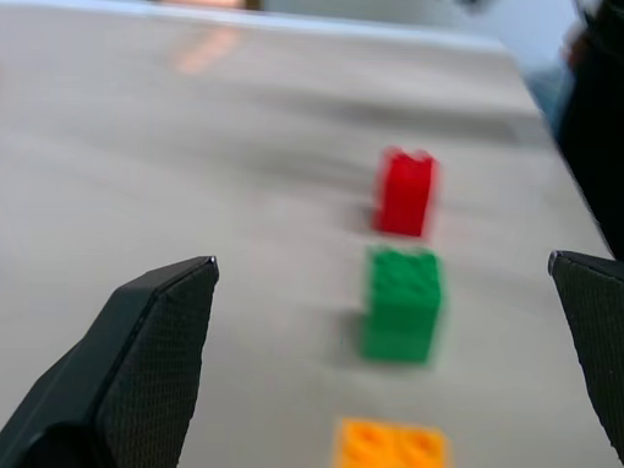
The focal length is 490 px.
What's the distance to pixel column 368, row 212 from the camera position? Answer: 29.2cm
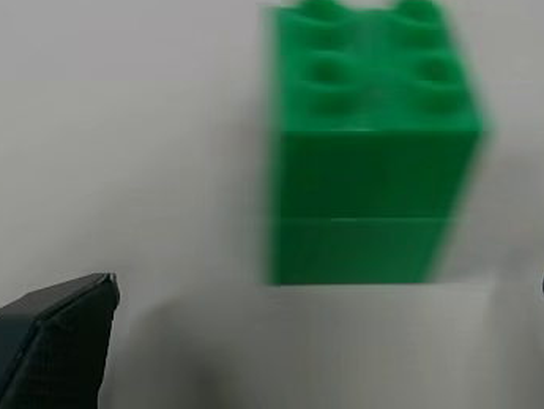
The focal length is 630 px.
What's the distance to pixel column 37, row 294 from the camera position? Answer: 8.5cm
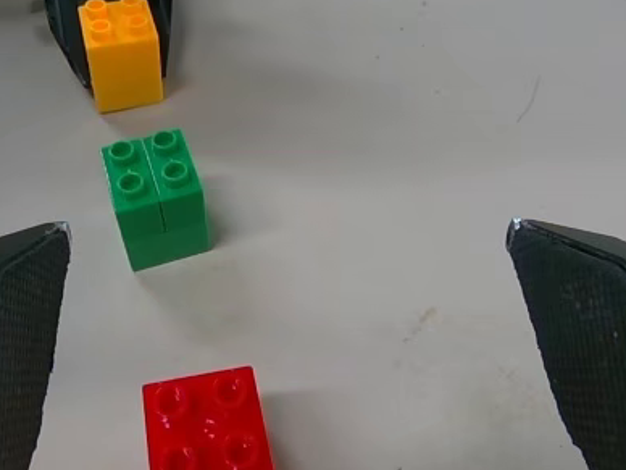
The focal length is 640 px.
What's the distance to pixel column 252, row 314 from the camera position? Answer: 22.5cm
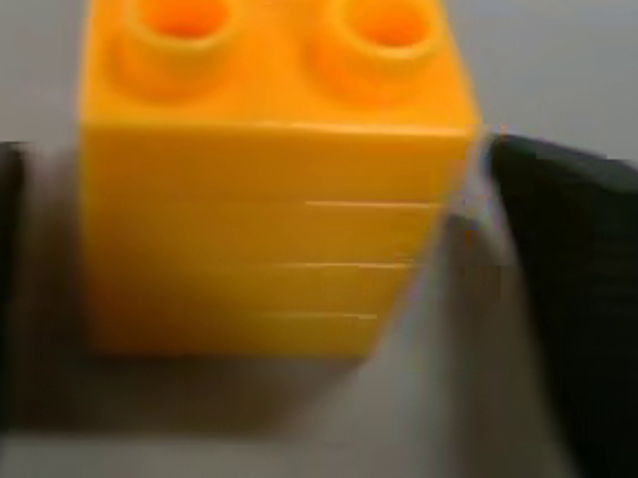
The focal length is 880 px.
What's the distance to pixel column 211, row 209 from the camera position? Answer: 7.6cm
